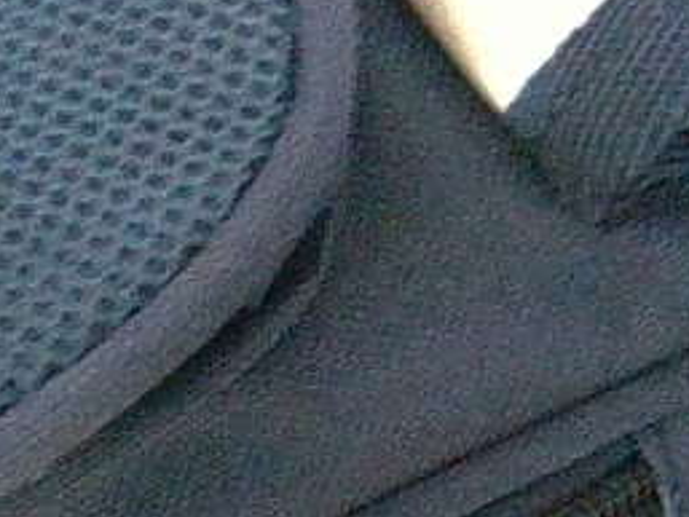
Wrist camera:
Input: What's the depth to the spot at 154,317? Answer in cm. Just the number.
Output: 8.2
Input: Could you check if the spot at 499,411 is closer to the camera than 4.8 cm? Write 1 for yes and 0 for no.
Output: 0
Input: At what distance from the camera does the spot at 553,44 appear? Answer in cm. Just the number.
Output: 9.3
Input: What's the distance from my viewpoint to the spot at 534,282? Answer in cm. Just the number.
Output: 9.6
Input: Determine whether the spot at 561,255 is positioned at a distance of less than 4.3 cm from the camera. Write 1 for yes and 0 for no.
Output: 0
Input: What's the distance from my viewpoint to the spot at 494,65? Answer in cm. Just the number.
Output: 9.5
